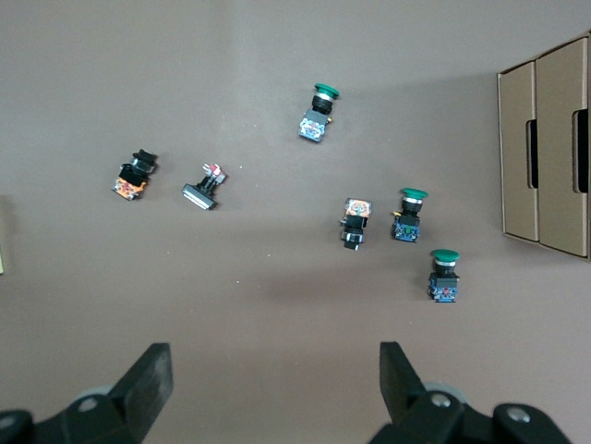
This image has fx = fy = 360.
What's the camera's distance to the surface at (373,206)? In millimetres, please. 562 mm
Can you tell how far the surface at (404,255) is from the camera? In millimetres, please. 572 mm
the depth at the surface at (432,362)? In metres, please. 0.596 m
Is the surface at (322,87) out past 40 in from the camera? No
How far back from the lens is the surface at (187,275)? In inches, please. 23.0 in
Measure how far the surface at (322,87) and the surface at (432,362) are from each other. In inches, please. 18.7 in
